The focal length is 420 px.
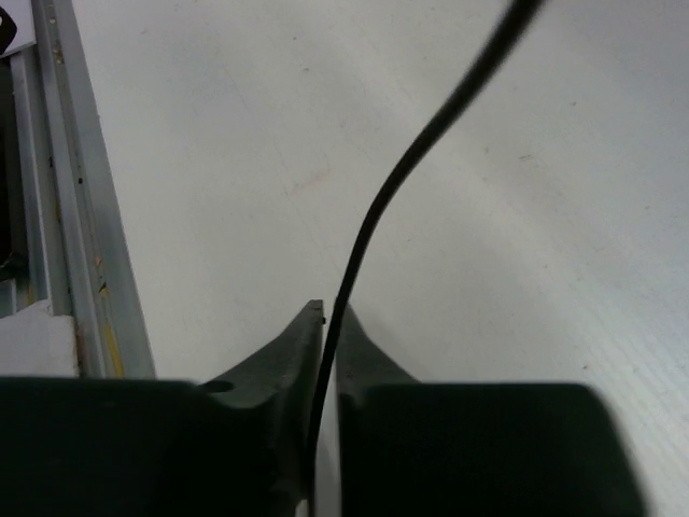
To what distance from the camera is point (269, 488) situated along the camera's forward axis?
0.222 feet

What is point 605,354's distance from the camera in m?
0.163

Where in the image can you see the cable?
(379, 206)

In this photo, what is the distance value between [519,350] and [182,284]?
0.513ft

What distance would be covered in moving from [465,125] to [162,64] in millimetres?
212

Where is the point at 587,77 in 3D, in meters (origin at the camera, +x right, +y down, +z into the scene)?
(0.132, -0.103, 0.228)

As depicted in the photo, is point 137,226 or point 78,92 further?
point 78,92

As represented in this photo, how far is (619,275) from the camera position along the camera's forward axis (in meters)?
0.177

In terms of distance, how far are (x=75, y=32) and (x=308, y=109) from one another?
23.2cm

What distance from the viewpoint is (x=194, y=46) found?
292mm

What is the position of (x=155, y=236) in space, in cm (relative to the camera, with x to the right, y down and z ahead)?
(-10.0, -1.5, 22.2)

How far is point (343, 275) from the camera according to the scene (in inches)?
7.82

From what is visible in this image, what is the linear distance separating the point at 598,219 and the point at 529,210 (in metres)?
0.030

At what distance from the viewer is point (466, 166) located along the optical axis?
21.3 cm

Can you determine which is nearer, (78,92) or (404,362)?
(404,362)

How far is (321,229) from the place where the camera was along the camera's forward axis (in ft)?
0.684

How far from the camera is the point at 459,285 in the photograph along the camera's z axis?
0.185 meters

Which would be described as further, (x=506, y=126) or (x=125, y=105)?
(x=125, y=105)
